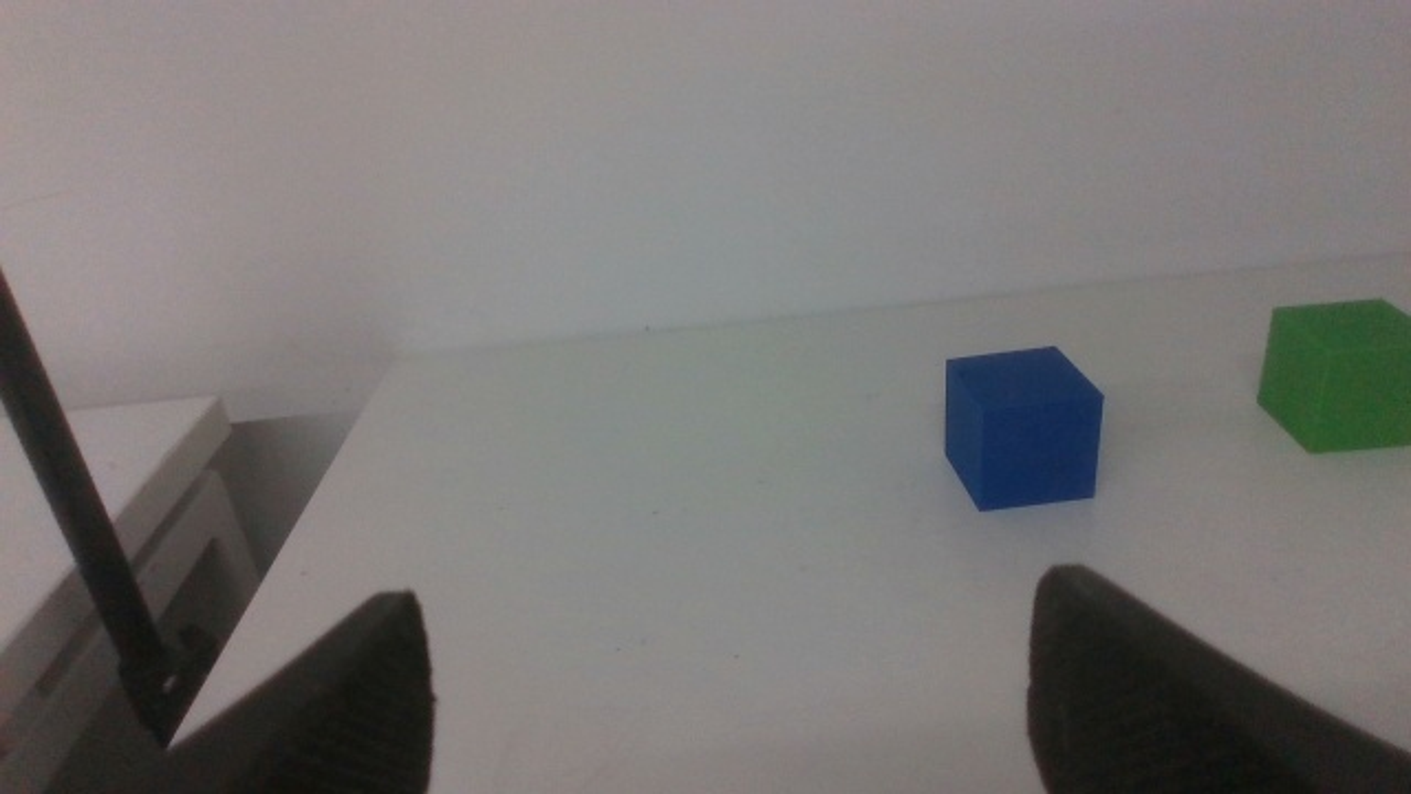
From the image, the width of the blue cube near (1021,398) is estimated at 6.9 cm.
The 3D distance between the blue cube near (1021,398) and the thin dark rod near (31,400) comes to 41.0 cm.
